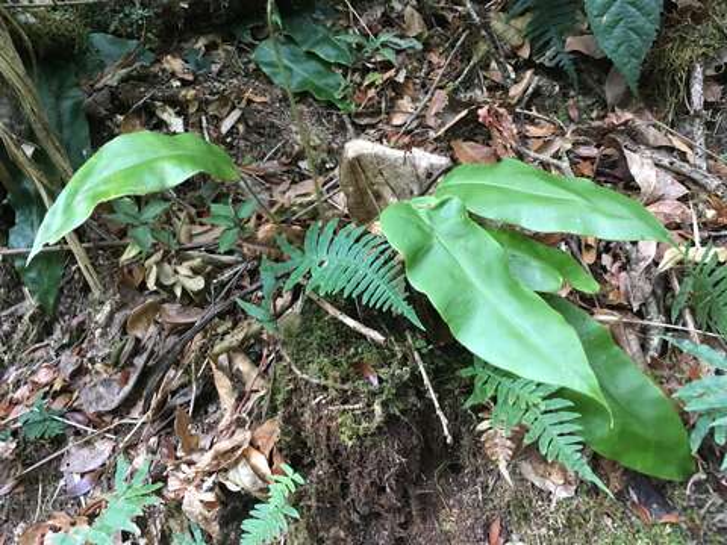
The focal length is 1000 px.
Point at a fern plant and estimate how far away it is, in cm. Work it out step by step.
Location: (349, 267)
Endpoints: (279, 241), (423, 327)
Size in pixels = √((423 - 279)² + (327 - 241)²) = 168 px
Physical size ≈ 13.4 cm
Depth = focal length · physical size / size in pixels = 1000 · 13.4 / 168 = 79.8 cm
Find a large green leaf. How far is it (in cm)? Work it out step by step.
Location: (549, 202)
Endpoints: (443, 180), (667, 232)
Size in pixels = √((667 - 443)² + (232 - 180)²) = 230 px
Physical size ≈ 17.7 cm
Depth = focal length · physical size / size in pixels = 1000 · 17.7 / 230 = 77.0 cm
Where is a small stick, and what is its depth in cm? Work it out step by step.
Location: (430, 389)
Endpoints: (406, 332), (452, 442)
Size in pixels = √((452 - 406)² + (442 - 332)²) = 119 px
Physical size ≈ 9.3 cm
Depth = focal length · physical size / size in pixels = 1000 · 9.3 / 119 = 78.2 cm
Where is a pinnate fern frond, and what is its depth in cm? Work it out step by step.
Location: (533, 417)
Endpoints: (470, 367), (609, 491)
Size in pixels = √((609 - 470)² + (491 - 367)²) = 186 px
Physical size ≈ 13.8 cm
Depth = focal length · physical size / size in pixels = 1000 · 13.8 / 186 = 74.2 cm
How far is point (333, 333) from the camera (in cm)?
84.0
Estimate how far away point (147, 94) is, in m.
1.066
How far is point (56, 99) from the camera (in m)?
1.015
